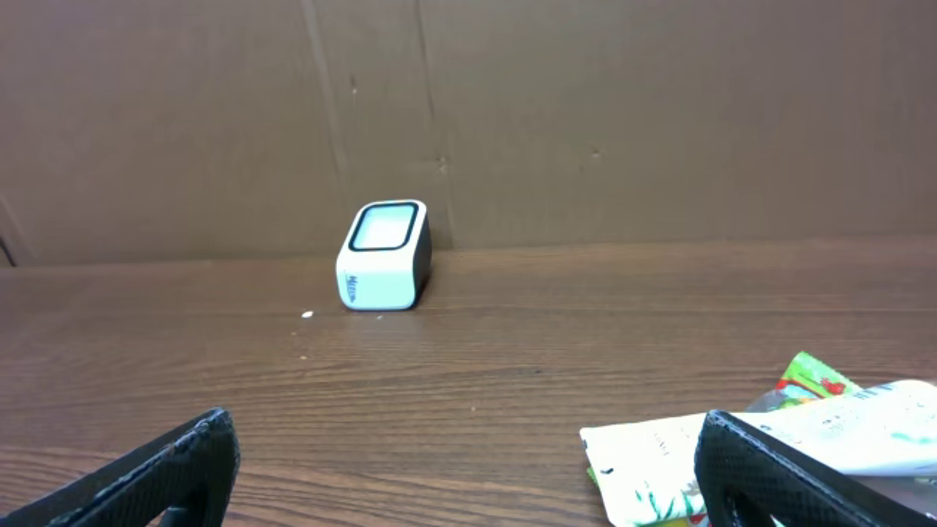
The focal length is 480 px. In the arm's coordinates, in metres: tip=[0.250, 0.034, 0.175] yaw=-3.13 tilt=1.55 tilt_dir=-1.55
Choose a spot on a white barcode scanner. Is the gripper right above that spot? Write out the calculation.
White barcode scanner: pixel (385, 256)
Spot straight below the gripper: below the image
Error right in the image ≈ -0.106 m
Error up in the image ≈ 0.395 m
Image right, in the arm's axes = (cos(yaw), sin(yaw)) = (cos(-3.13), sin(-3.13)) = (-1.000, -0.012)
Image up, in the arm's axes = (-sin(yaw), cos(yaw)) = (0.012, -1.000)
Move = error right × image right + error up × image up = -0.106 × (-1.000, -0.012) + 0.395 × (0.012, -1.000) = (0.111, -0.394) m
Goal = tip + move = (0.250, 0.034) + (0.111, -0.394) = (0.361, -0.360) m
Length of the move = √(0.111² + (-0.394)²) = 0.409 m
Lined up (within 0.02 m)? 0.409 ≥ 0.02, so no
